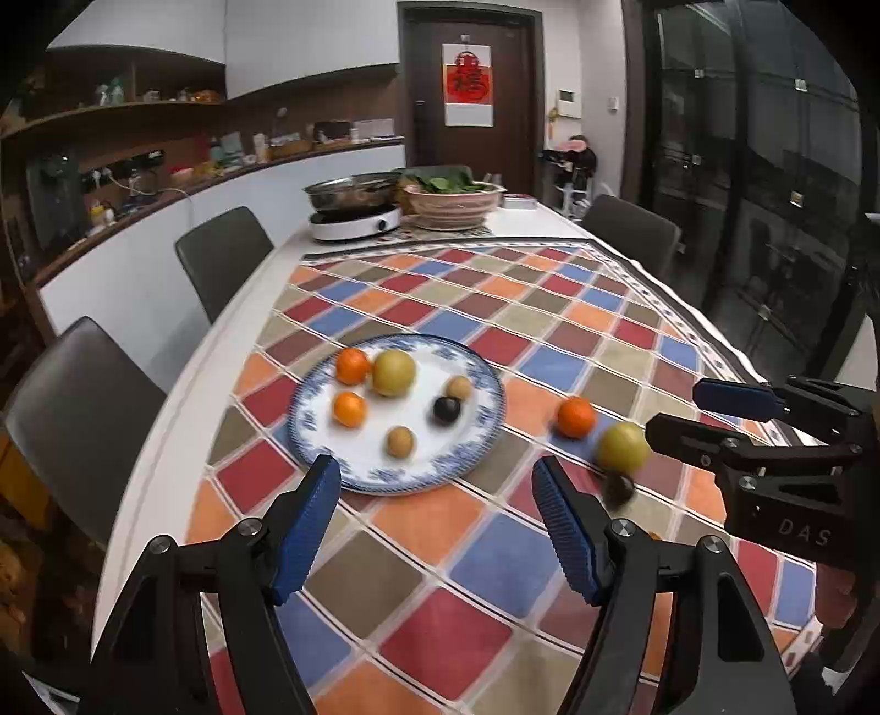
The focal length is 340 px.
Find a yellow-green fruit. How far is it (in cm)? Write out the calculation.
Position in the image: (392, 368)
Opposite edges: (393, 350), (393, 396)
Size in pixels = 396 - 350 = 46 px
Actual size ≈ 4.6 cm
Distance = focal length * actual size / size in pixels = 340 * 4.6 / 46 = 34.0 cm
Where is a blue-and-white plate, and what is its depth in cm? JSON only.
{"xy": [447, 452], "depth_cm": 28.7}
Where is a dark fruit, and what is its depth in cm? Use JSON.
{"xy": [447, 408], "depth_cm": 30.6}
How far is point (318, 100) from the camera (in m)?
1.489
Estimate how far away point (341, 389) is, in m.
0.360
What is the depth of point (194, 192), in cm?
96.1
